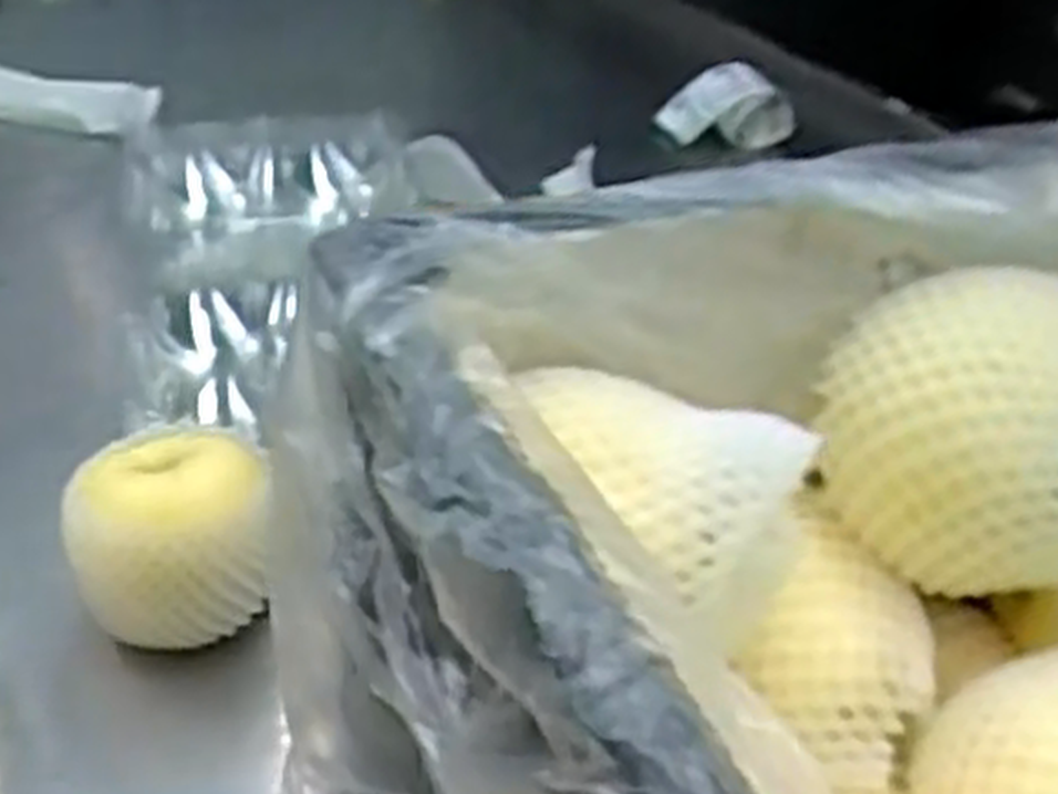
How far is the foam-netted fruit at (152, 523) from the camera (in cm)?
69.4
